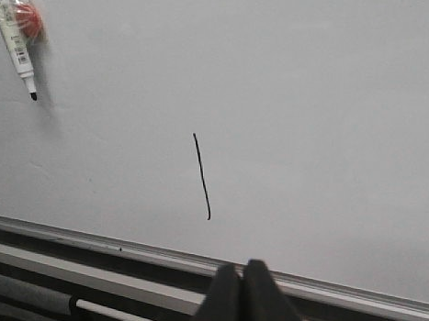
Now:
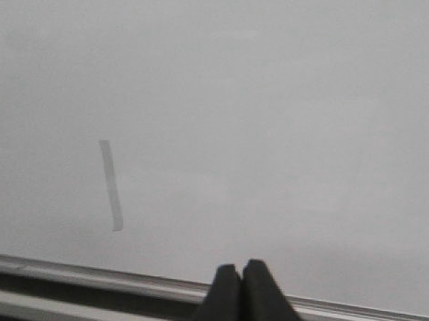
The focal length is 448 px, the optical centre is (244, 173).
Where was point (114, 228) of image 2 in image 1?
[198, 216]
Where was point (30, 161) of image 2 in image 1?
[123, 152]
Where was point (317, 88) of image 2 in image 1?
[403, 79]
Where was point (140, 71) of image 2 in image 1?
[222, 66]
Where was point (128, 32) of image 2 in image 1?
[211, 29]
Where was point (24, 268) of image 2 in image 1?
[118, 249]
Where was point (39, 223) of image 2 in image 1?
[131, 209]
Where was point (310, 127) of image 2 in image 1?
[394, 121]
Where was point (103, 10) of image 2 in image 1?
[188, 9]
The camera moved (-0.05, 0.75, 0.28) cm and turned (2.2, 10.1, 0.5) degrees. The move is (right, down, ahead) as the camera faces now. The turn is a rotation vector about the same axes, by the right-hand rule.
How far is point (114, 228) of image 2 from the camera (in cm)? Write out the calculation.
Match in image 1: (198, 216)
Lens distortion: small
Corrected for the turn = (198, 216) rotated by (-2.2, -10.1, -0.5) degrees = (116, 236)
Parallax in y = 236 - 228 = 8 px, too small to triangulate
Depth by eye ≈ 38.9 cm
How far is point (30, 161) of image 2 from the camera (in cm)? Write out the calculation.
Match in image 1: (123, 152)
Lens distortion: small
Corrected for the turn = (123, 152) rotated by (-2.2, -10.1, -0.5) degrees = (33, 170)
Parallax in y = 170 - 161 = 9 px, too small to triangulate
Depth by eye ≈ 39.0 cm
